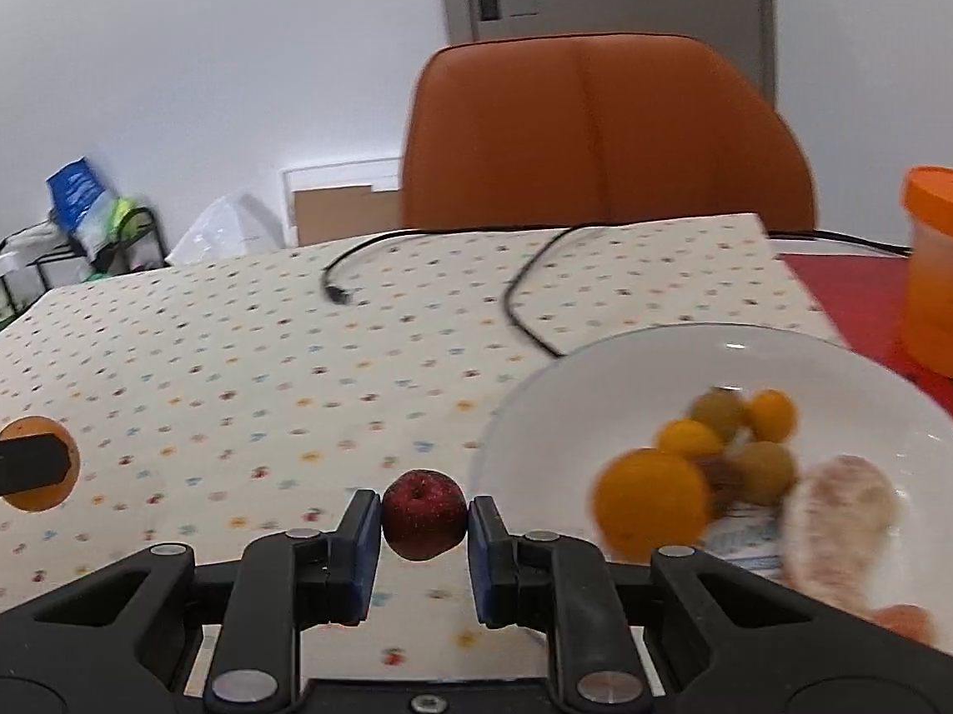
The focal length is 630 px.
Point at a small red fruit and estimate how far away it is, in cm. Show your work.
Pixel: (422, 506)
Edge pixels: (424, 470), (424, 560)
Size in the image = 560 − 470 = 90 px
Actual size ≈ 2.0 cm
Depth = focal length × actual size / size in the image = 630 × 2.0 / 90 = 14.0 cm
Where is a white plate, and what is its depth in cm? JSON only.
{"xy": [603, 400], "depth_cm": 26.9}
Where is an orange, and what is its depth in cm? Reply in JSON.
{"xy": [649, 498], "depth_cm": 19.8}
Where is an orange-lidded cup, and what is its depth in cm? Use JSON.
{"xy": [945, 292], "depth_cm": 26.1}
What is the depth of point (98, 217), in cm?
172.3
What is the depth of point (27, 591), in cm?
23.4
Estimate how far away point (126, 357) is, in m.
0.420
